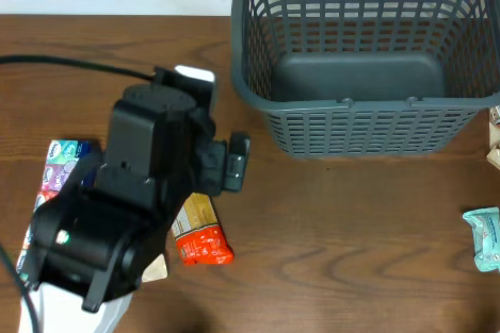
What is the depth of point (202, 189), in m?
0.529
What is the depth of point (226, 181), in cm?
54.6
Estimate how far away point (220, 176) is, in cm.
52.0
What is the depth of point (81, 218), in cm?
35.4
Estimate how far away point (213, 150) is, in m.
0.507
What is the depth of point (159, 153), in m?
0.390
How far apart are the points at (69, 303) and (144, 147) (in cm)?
12.5
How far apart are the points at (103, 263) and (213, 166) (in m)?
0.190
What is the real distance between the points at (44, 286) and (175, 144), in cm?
14.2
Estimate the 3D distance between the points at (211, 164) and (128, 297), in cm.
17.4
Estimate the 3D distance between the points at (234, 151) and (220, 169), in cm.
3.0
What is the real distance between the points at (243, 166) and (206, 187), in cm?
4.6
